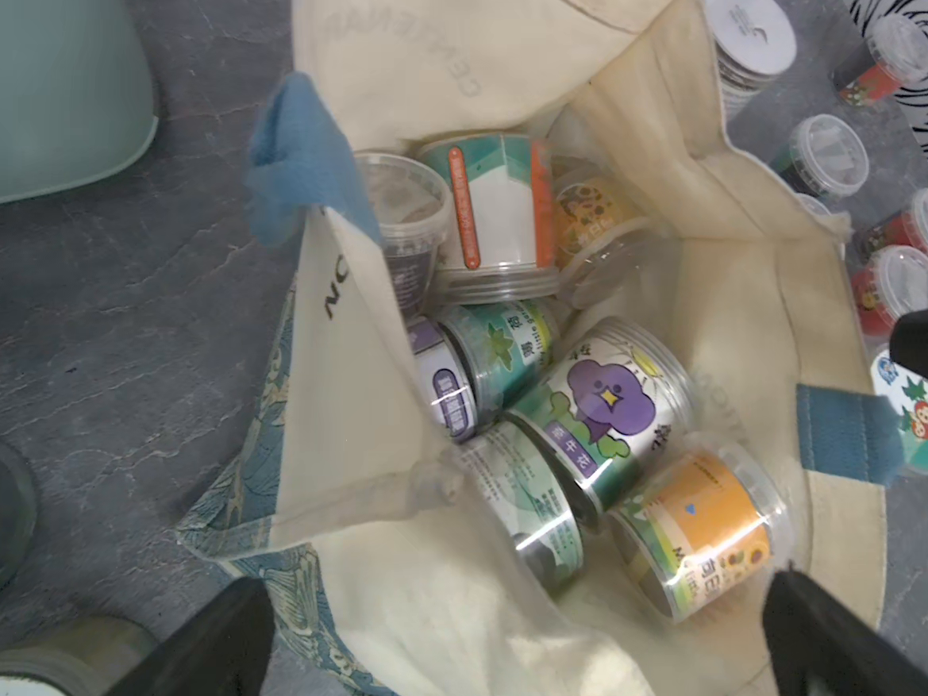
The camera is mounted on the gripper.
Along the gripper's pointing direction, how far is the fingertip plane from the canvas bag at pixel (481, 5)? 200 millimeters
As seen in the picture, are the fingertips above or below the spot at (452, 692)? Above
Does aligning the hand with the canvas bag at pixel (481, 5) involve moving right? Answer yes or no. No
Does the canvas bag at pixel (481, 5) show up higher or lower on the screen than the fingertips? Higher
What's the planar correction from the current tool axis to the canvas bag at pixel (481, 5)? 15 millimeters to the left; 89 millimeters up
